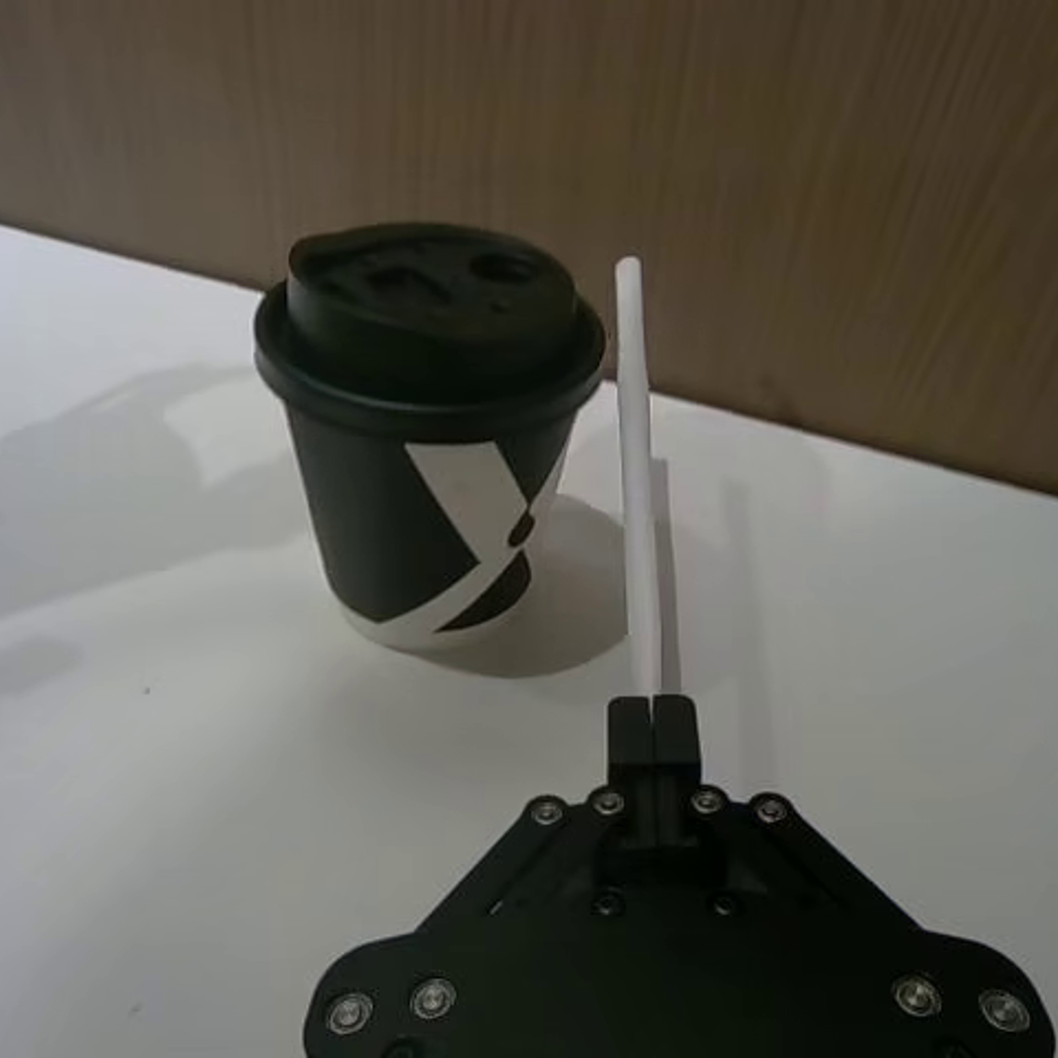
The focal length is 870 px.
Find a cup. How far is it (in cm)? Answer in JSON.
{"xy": [430, 353], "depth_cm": 19.2}
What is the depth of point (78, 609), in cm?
25.7
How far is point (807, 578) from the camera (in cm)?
30.6
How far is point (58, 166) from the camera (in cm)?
41.5
